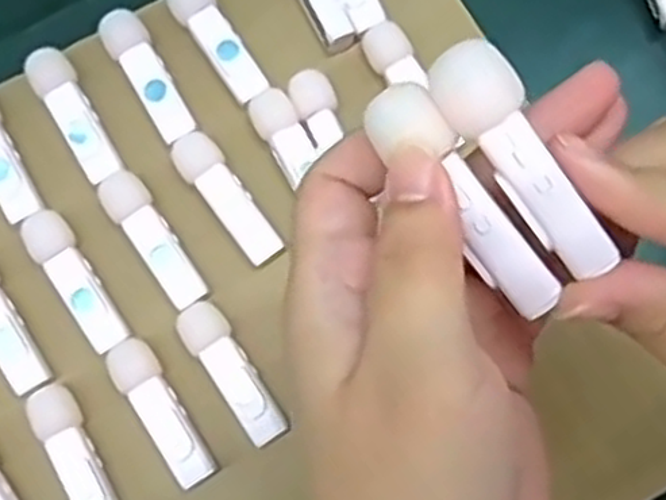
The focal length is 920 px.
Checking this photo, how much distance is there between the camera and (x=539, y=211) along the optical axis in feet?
0.715

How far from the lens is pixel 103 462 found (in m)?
0.374

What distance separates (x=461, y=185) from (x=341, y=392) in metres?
0.057

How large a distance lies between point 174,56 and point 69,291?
115 millimetres

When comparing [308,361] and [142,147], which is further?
[142,147]

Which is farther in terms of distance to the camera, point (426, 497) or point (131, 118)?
point (131, 118)

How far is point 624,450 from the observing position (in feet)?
1.196

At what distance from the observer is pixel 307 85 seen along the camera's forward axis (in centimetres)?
39.5

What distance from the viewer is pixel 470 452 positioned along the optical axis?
0.194m

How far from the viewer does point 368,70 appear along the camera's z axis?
1.325 feet

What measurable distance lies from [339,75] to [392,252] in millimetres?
216

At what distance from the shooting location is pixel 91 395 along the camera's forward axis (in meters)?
0.381

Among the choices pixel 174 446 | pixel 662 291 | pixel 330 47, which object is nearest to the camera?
pixel 662 291

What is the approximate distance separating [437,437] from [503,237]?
54 mm

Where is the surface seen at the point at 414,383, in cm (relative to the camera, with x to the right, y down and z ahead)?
(1.7, 2.8, 19.6)

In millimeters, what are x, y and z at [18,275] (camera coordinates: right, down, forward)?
(-135, 11, 394)

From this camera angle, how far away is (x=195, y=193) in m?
0.395

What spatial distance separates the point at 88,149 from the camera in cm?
39.4

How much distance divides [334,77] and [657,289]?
21.9 cm

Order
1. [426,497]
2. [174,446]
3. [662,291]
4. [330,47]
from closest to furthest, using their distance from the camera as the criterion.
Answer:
1. [426,497]
2. [662,291]
3. [174,446]
4. [330,47]

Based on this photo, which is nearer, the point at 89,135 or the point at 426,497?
the point at 426,497

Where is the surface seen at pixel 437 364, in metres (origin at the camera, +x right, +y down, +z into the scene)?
(0.022, 0.024, 0.195)

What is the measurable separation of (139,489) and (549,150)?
23.7 cm
